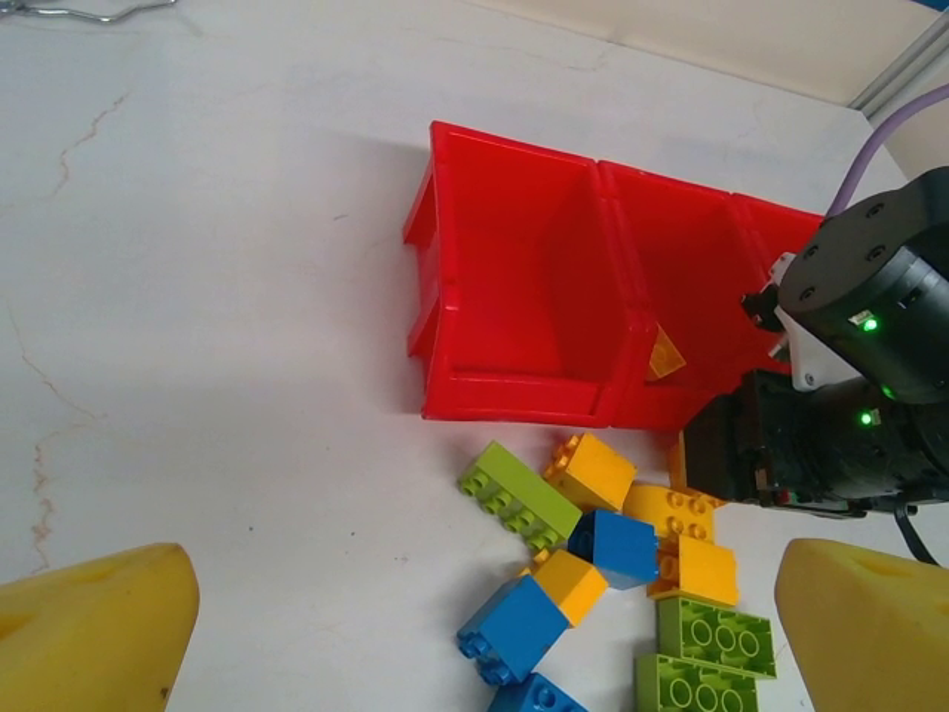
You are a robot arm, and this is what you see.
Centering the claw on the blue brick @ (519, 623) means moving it 2 cm to the right and 16 cm down.
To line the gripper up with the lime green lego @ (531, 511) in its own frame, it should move 3 cm to the right and 14 cm down.
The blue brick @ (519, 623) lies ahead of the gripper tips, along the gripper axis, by 13 cm.
